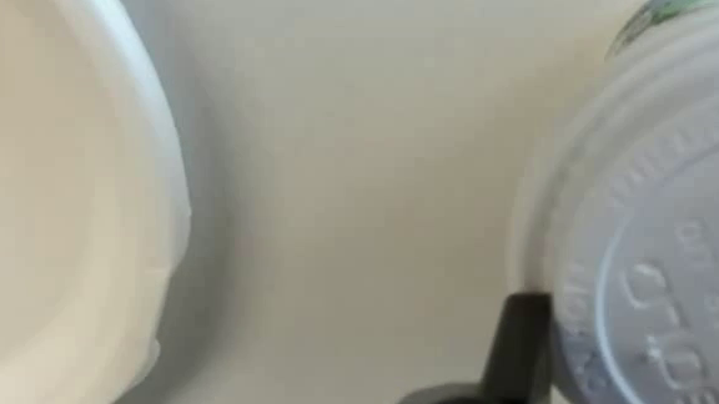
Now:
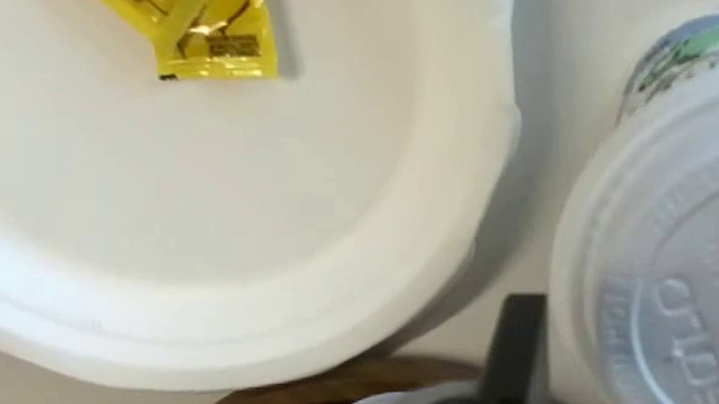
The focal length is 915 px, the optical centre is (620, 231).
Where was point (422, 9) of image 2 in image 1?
[102, 217]
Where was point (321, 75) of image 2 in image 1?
out of view
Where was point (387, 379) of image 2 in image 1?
out of view
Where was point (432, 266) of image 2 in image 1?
out of view
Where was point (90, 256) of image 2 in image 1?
out of view
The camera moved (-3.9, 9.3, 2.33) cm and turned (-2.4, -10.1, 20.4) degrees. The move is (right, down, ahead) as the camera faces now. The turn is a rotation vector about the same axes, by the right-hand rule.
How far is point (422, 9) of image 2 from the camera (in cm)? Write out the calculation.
Match in image 1: (102, 217)
Lens distortion: small
With the camera's turn undone = (102, 217) rotated by (2.4, 10.1, -20.4) degrees = (314, 322)
Parallax in y = 322 - 9 = 313 px
Pixels from centre = 322 - 231 = 91 px
Depth = (focal length * move down - pixels from centre * move ahead) / parallax = (915 * 9.3 - 91 * 2.33) / 313 = (8509.5 - 212.03) / 313 = 8297.47 / 313 = 26.5 cm
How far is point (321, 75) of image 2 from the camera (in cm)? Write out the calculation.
Match in image 1: out of view, so can't triangulate
Depth by eye: about 27.5 cm
